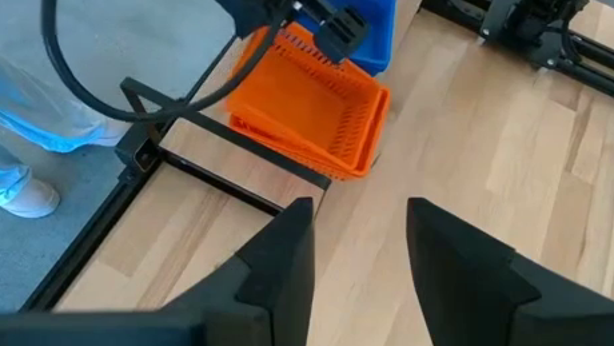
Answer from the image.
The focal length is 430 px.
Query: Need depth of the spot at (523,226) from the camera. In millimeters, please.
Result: The estimated depth of the spot at (523,226) from the camera is 551 millimeters.
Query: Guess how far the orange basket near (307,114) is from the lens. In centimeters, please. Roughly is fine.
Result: Relative to the camera, the orange basket near (307,114) sits at a depth of 50 centimeters.
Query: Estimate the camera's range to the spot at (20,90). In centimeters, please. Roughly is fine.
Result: The spot at (20,90) has a depth from the camera of 103 centimeters.
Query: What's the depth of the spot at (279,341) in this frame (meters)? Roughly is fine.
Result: The estimated depth of the spot at (279,341) from the camera is 0.06 meters.
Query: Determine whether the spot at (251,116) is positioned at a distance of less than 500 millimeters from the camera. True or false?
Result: True
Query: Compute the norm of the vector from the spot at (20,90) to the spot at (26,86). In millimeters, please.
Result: As the crow flies, the spot at (20,90) to the spot at (26,86) is 24 millimeters.
